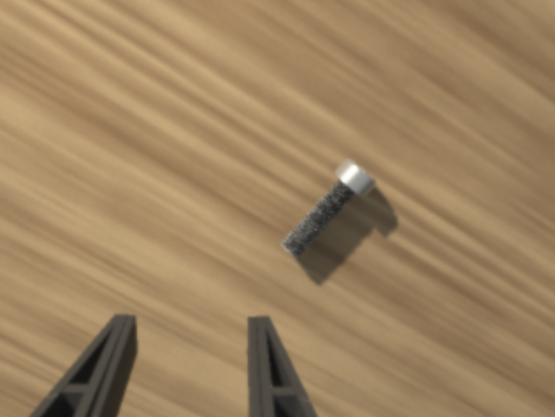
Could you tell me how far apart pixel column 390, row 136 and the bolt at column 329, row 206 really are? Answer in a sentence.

The real-world distance between pixel column 390, row 136 and the bolt at column 329, row 206 is approximately 0.031 m.

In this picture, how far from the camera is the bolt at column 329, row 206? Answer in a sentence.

The camera's distance to the bolt at column 329, row 206 comes out to 0.155 m.

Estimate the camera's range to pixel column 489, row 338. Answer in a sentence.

The distance between the lens and pixel column 489, row 338 is 0.187 m.

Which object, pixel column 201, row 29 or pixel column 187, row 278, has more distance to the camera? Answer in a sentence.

Of pixel column 201, row 29 and pixel column 187, row 278, the one sitting further away is pixel column 187, row 278.

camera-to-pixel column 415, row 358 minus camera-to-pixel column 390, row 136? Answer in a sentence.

Along the viewing axis, pixel column 415, row 358 lies beyond pixel column 390, row 136 by 0.030 m.

